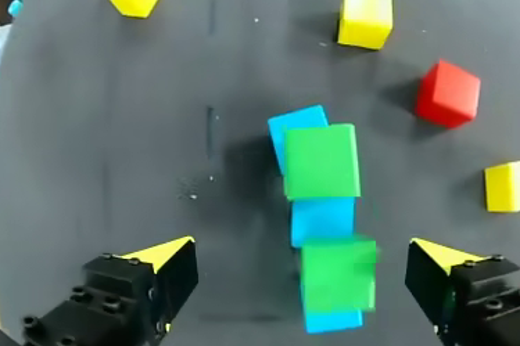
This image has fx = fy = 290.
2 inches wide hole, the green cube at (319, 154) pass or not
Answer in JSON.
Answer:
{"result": true}
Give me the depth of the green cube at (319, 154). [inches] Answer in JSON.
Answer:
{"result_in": 4.6}
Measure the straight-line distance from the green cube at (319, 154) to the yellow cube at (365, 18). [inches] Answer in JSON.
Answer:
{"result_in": 3.8}
